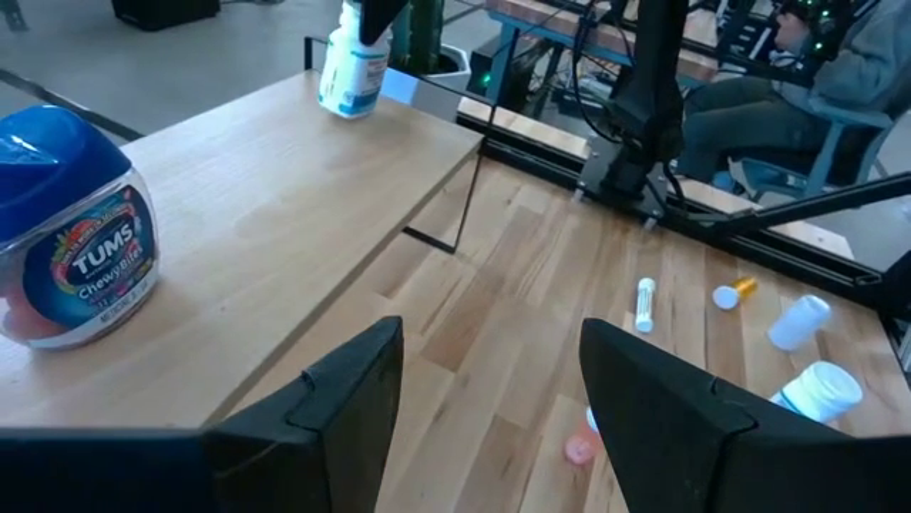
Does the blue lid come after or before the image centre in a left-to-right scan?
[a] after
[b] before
[b] before
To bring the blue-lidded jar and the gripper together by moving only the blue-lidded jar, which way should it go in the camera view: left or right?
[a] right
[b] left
[a] right
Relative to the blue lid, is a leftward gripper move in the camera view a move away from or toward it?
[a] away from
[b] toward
[b] toward
